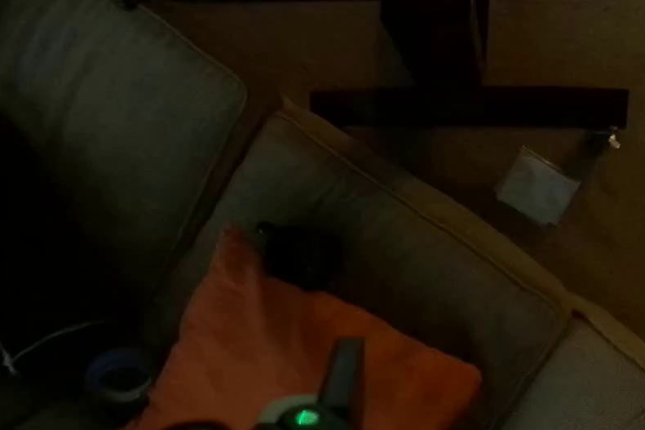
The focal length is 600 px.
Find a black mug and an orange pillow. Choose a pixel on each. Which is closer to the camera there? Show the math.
Black mug: pixel (300, 254), depth ≈ 84.8 cm
Orange pillow: pixel (233, 350), depth ≈ 76.0 cm
Compare the depths: 76.0 < 84.8
Closer to the camera: orange pillow
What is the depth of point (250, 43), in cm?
135.0
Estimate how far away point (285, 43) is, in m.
1.34
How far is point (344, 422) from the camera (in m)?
0.12
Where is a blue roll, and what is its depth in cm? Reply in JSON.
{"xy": [119, 376], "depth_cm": 86.4}
